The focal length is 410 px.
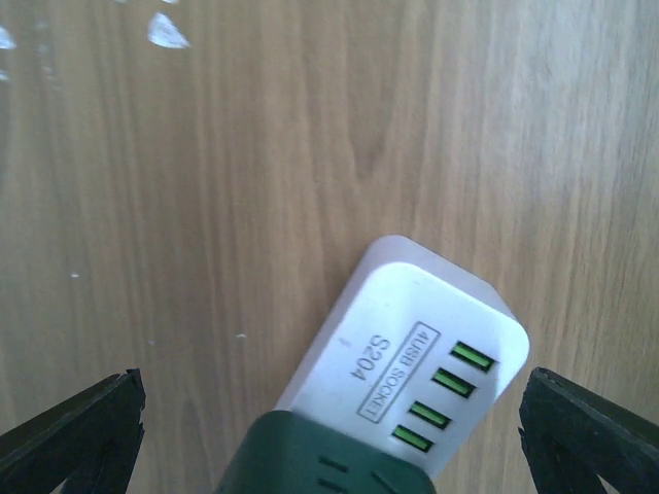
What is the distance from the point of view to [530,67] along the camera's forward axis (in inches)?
4.61

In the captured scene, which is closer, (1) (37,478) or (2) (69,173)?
(1) (37,478)

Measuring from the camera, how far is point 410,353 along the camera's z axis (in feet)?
0.36

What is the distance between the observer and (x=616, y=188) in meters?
0.12

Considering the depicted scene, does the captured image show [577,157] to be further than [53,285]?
No

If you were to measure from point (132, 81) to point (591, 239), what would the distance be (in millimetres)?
157

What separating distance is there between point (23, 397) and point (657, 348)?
24.3 centimetres

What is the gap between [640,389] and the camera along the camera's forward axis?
5.40 inches

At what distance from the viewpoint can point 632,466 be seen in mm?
62

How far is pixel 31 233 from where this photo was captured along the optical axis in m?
0.15

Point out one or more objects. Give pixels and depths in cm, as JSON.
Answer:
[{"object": "table", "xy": [257, 154], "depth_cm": 13.3}, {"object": "white USB socket", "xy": [412, 350], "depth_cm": 11.0}]

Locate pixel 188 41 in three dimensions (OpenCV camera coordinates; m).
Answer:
(-0.044, -0.066, 0.126)

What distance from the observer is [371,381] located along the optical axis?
0.372 ft

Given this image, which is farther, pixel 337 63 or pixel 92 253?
pixel 92 253

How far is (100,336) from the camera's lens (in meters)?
0.16

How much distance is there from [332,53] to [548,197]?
80mm

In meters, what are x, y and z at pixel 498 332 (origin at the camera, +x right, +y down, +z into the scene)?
(0.045, 0.021, 0.106)

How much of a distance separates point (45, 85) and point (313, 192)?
98mm
